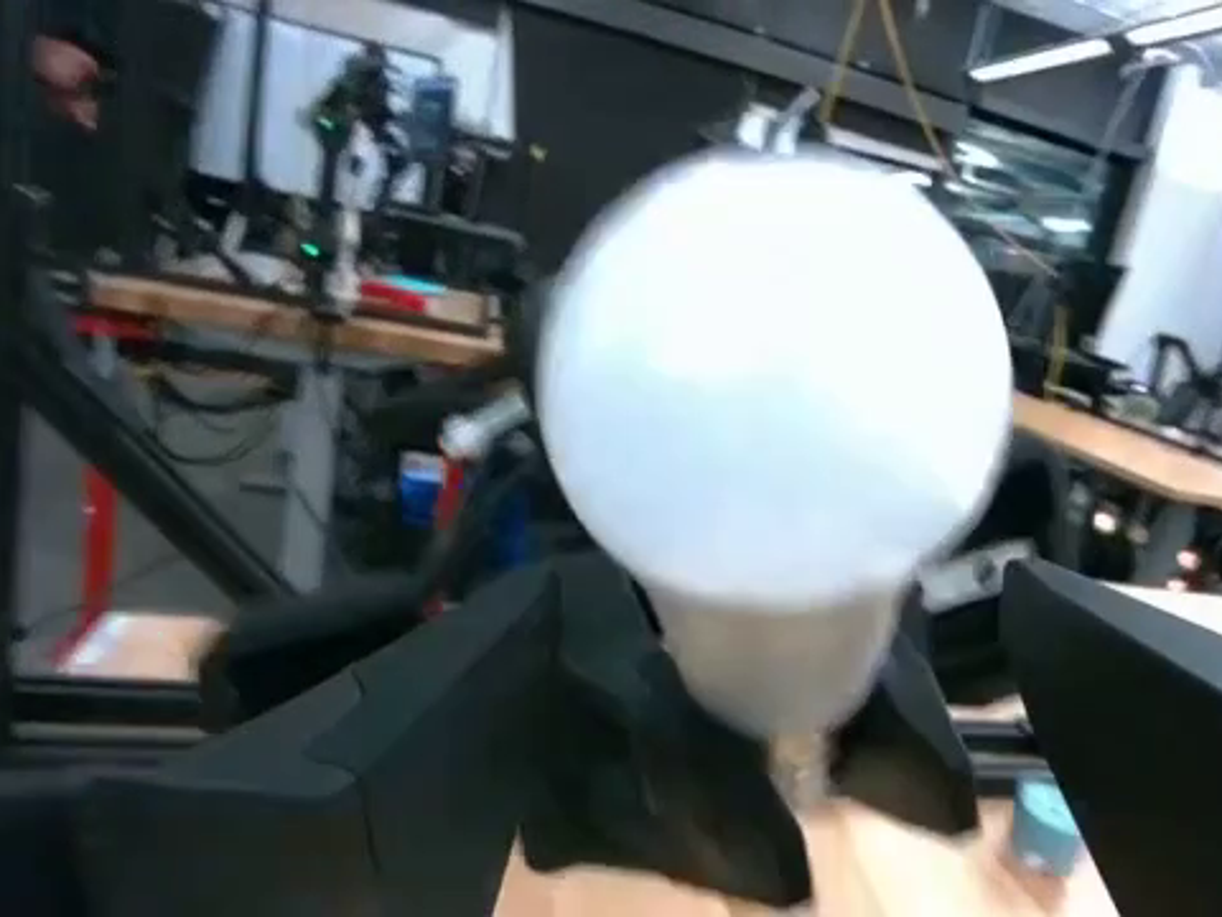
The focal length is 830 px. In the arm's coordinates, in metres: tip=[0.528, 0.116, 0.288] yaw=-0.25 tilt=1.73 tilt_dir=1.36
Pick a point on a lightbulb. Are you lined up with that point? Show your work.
Lightbulb: pixel (775, 459)
Going straight down, the gripper lands at: (770, 728)
Error right in the image ≈ -0.009 m
Error up in the image ≈ -0.018 m, ignoring height (the point only appears above the landing spot because of the viewpoint)
Image right, in the arm's axes = (cos(yaw), sin(yaw)) = (cos(-0.25), sin(-0.25)) = (0.969, -0.247)
Image up, in the arm's axes = (-sin(yaw), cos(yaw)) = (0.247, 0.969)
Move = error right × image right + error up × image up = -0.009 × (0.969, -0.247) + (-0.018) × (0.247, 0.969) = (-0.013, -0.015) m
Target = tip + move = (0.528, 0.116) + (-0.013, -0.015) = (0.515, 0.101) m
Distance to move = √((-0.013)² + (-0.015)²) = 0.01985 m
Lined up (within 0.02 m)? 0.01985 < 0.02, so yes
